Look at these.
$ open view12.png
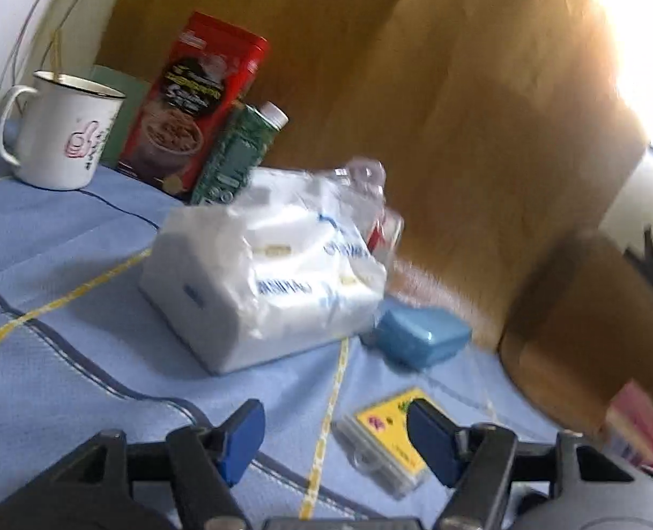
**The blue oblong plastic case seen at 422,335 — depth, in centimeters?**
30 centimeters.

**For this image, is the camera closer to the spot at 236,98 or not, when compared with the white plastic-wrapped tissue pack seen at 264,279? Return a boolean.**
False

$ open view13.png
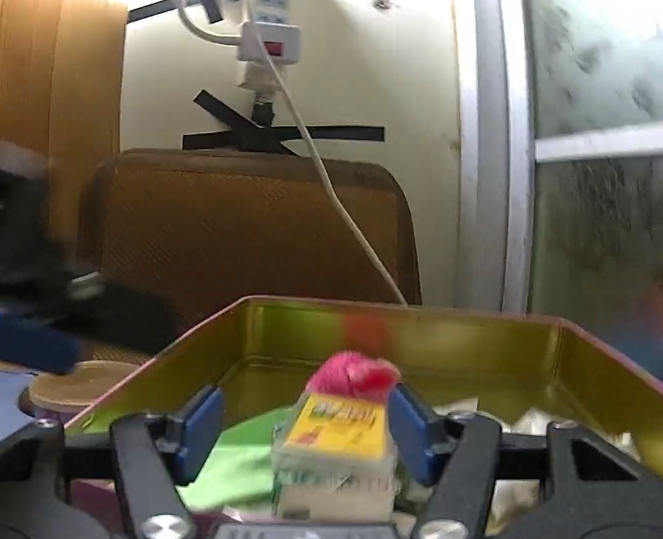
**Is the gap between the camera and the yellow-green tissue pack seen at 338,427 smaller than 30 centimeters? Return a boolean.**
True

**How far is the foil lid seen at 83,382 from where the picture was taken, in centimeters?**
25 centimeters.

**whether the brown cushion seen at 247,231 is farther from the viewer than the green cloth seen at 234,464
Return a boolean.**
True

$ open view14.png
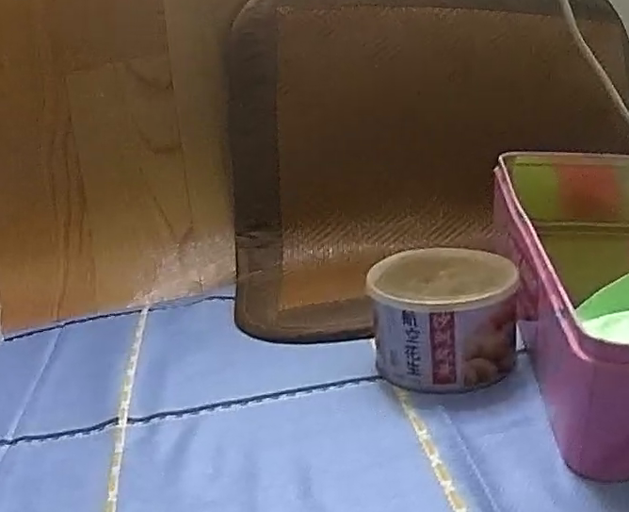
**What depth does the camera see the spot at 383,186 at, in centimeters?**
57 centimeters.

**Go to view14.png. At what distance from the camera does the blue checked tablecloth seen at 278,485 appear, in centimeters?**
31 centimeters.

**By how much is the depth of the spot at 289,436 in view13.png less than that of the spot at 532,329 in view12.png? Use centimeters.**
30 centimeters.

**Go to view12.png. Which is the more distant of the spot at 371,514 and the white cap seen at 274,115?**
The white cap seen at 274,115.

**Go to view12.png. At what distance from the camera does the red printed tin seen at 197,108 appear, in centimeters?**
36 centimeters.

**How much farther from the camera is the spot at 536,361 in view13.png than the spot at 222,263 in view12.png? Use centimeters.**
20 centimeters.

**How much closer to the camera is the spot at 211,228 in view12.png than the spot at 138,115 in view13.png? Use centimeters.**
29 centimeters.

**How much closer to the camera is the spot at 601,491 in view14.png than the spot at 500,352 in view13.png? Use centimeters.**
12 centimeters.

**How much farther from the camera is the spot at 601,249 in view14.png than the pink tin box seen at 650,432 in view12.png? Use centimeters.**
19 centimeters.

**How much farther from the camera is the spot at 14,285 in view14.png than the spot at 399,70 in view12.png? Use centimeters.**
11 centimeters.

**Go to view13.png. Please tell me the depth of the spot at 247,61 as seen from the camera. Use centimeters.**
45 centimeters.

